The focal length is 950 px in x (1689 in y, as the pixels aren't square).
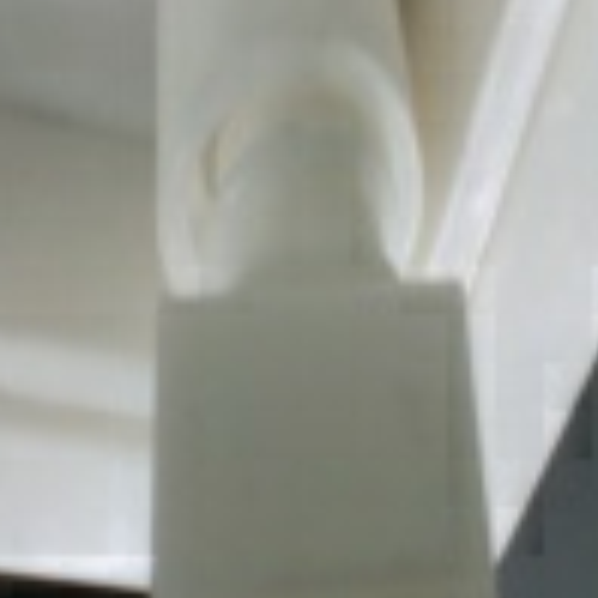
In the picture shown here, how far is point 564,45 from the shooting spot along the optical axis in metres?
0.110

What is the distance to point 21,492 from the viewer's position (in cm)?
13.6

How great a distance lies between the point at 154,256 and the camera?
132 mm

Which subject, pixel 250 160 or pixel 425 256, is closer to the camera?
pixel 250 160

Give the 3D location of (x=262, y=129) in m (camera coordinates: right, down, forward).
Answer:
(-0.004, -0.010, 0.097)

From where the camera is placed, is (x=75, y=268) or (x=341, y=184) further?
(x=75, y=268)

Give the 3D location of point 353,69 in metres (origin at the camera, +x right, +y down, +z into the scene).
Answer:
(0.005, -0.012, 0.093)

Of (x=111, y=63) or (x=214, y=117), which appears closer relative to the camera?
(x=214, y=117)

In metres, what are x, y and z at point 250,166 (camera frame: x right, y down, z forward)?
(-0.005, -0.007, 0.095)

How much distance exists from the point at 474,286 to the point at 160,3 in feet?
0.151

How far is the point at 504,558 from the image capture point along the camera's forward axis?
0.209 m

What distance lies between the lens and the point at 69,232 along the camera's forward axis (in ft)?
0.426

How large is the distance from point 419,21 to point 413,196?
1.11 inches

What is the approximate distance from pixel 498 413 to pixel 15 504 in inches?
2.76

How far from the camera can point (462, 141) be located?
11.6 centimetres

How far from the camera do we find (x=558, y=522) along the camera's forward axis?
0.672ft

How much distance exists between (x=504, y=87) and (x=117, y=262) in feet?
0.174

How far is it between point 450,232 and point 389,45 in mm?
24

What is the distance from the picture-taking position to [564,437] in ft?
0.631

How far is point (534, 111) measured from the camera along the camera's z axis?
11.4 cm
